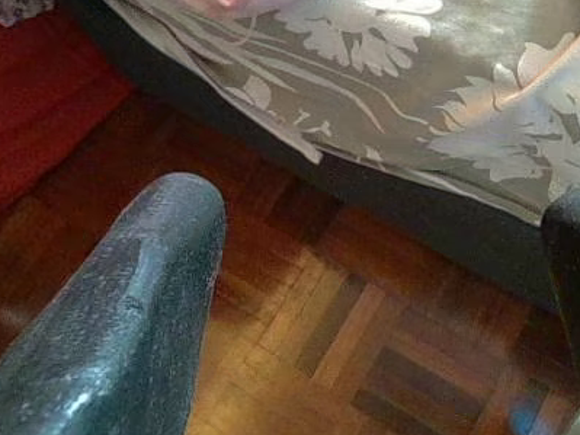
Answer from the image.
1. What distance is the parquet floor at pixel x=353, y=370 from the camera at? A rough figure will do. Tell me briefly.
Estimated at 0.66 m.
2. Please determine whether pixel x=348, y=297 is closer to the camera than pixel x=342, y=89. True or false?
false
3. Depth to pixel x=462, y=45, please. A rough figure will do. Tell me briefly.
Approximately 0.31 m.
